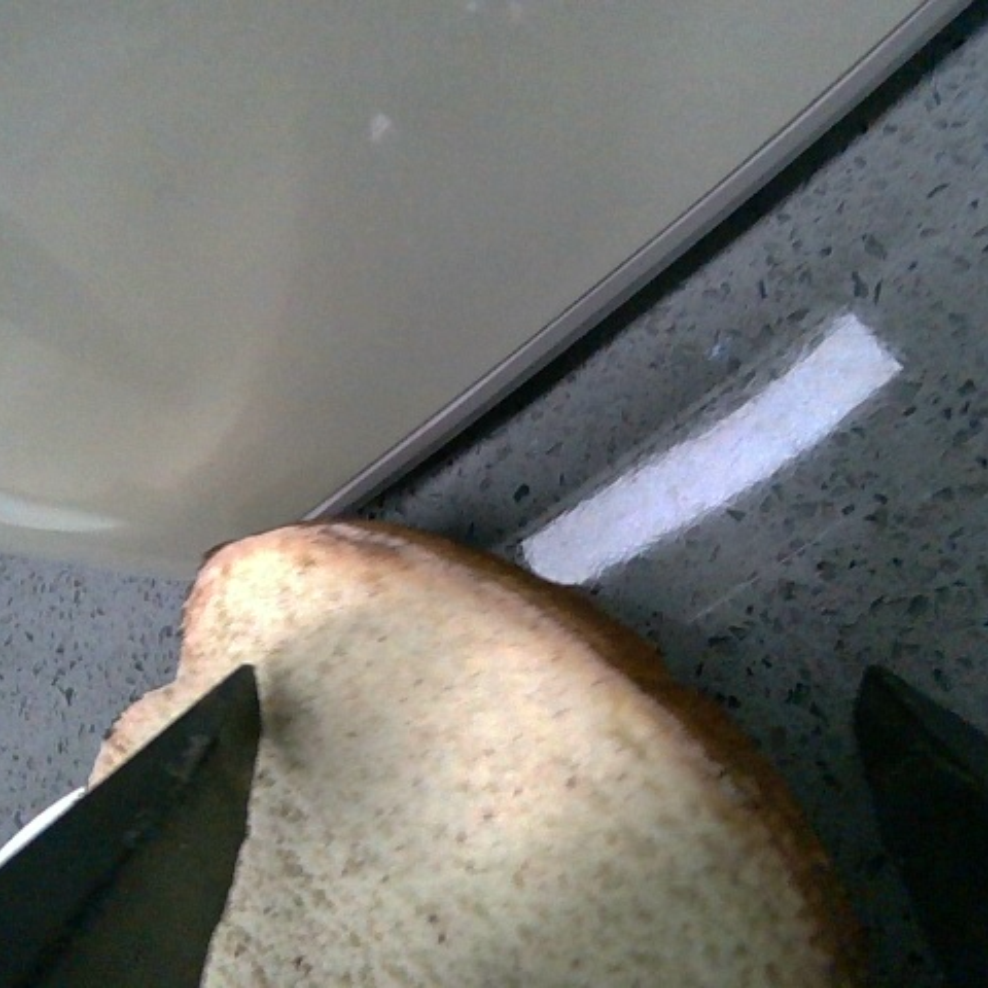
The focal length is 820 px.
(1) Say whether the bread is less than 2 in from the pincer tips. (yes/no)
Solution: yes
